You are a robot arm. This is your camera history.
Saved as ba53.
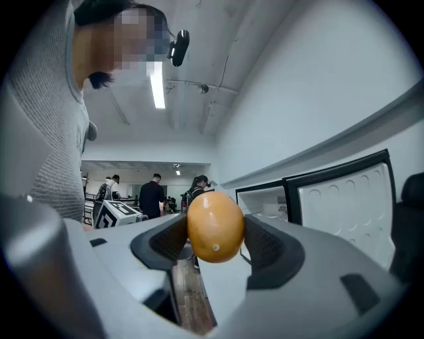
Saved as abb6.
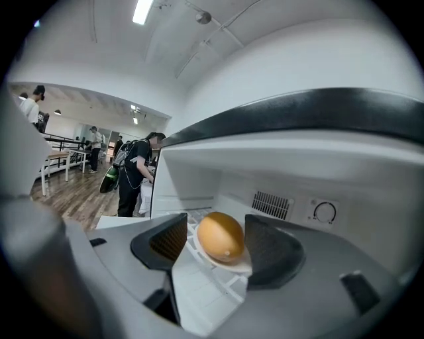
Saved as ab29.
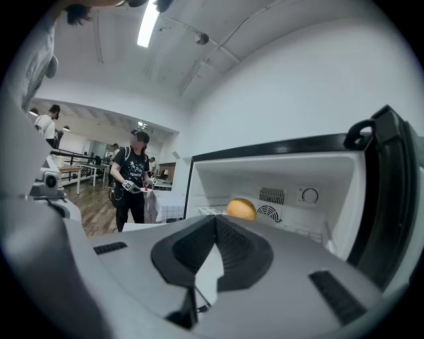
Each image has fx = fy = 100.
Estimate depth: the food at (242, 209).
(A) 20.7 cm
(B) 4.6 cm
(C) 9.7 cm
A
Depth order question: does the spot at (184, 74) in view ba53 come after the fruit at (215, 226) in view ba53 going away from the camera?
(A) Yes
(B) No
A
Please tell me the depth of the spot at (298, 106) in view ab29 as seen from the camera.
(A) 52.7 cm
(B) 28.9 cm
A
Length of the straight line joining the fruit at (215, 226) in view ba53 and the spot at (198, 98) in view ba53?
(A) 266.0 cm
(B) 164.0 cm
A
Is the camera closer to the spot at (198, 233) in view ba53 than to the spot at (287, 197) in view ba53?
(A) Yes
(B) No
A
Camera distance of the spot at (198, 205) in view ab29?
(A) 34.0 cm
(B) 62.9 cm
A
